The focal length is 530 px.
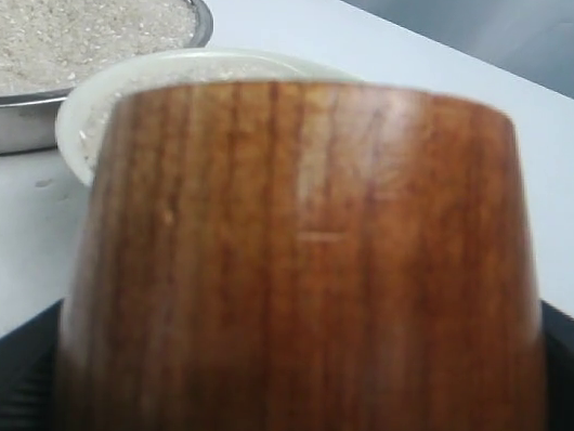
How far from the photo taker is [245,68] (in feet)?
0.744

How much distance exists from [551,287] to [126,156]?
20.4cm

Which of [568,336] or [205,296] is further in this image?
[568,336]

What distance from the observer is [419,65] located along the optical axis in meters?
0.396

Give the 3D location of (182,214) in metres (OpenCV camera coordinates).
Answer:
(-0.013, 0.000, 0.068)

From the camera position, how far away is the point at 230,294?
65 millimetres

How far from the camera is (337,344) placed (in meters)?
0.065

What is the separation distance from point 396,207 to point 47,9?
1.030 ft

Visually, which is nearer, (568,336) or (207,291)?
(207,291)

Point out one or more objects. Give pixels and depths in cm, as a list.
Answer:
- plate (4,130): 21.9 cm

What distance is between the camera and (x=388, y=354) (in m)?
0.066

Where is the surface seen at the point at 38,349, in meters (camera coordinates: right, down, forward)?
(-0.038, 0.020, 0.083)

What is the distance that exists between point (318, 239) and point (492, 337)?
0.028 metres

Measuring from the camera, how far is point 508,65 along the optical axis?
1.911 ft

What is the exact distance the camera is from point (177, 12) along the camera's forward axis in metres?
0.308

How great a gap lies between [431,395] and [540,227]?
0.216m

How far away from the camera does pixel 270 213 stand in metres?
0.066
